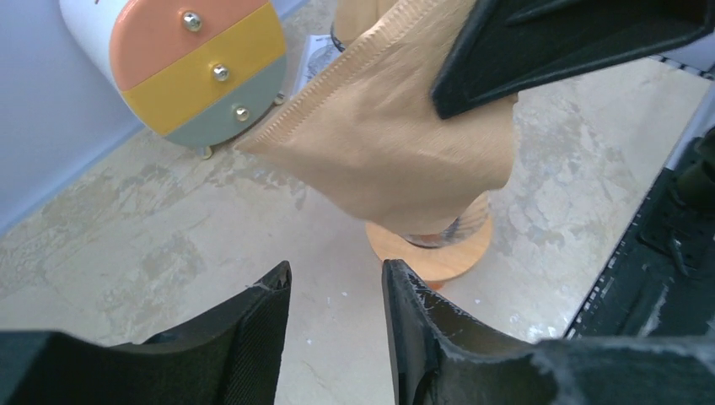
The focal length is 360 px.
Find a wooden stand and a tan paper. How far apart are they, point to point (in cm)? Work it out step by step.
Wooden stand: pixel (440, 263), depth ≈ 32.5 cm
Tan paper: pixel (403, 164), depth ≈ 14.5 cm
Offset in the image plane ≈ 8.6 cm
Depth offset = 32.5 − 14.5 = 18.0 cm
Distance = √(offset in the image plane² + depth offset²) = √(8.6² + 18.0²) = 19.9 cm
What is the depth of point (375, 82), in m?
0.13
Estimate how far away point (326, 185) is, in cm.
16.2
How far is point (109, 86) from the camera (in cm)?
57.0
